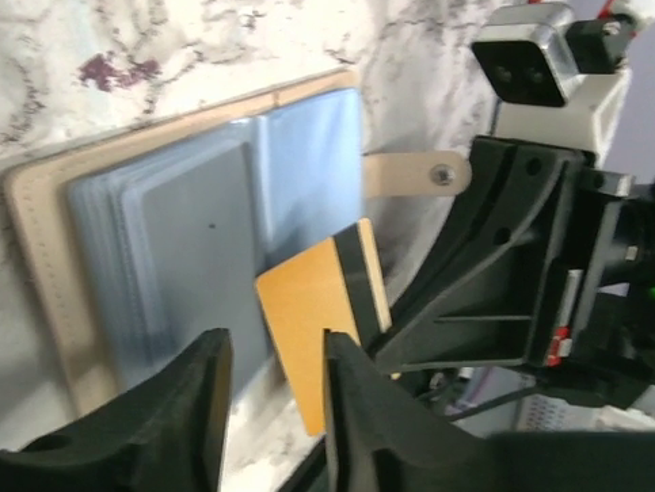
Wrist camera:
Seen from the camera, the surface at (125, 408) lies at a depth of 8.6 cm.
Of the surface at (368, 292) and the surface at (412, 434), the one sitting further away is the surface at (368, 292).
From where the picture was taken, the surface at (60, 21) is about 12.4 cm away.
